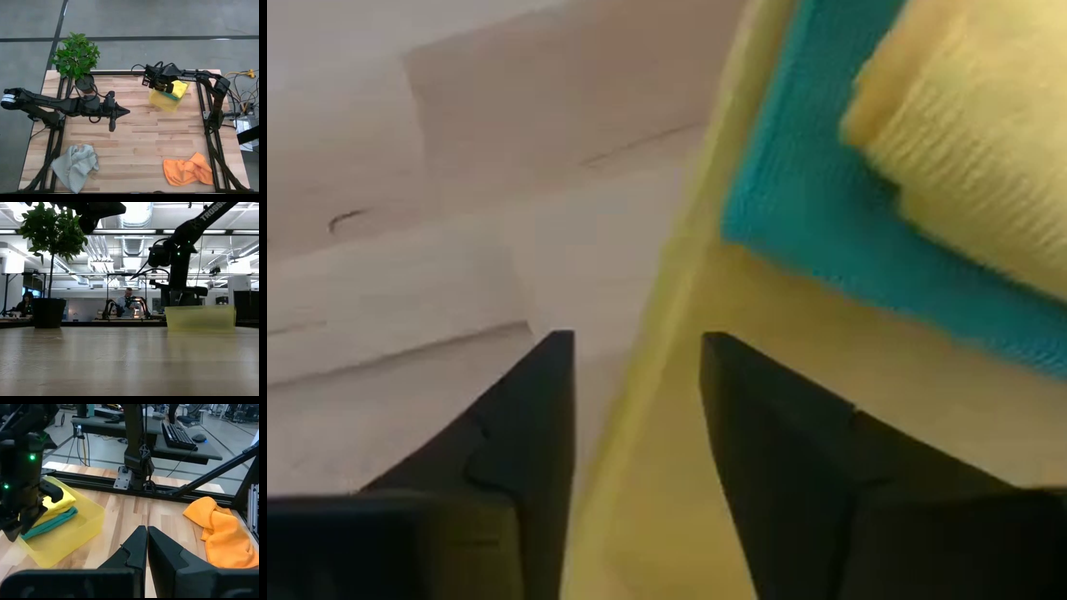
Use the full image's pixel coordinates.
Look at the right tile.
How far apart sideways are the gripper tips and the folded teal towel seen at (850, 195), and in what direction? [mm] Right: 43 mm
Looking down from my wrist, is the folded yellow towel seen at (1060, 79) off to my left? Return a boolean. False
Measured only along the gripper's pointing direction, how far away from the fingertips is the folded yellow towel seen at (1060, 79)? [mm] 10 mm
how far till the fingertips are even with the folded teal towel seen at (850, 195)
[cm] 3 cm
